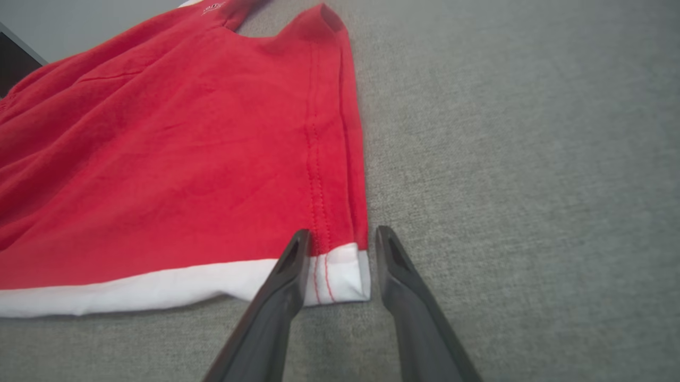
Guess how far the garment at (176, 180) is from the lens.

around 141 mm

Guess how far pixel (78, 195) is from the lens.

around 159 mm

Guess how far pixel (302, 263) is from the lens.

around 89 mm

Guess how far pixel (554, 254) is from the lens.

around 78 mm

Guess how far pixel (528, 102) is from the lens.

around 99 mm

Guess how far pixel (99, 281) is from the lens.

around 134 mm

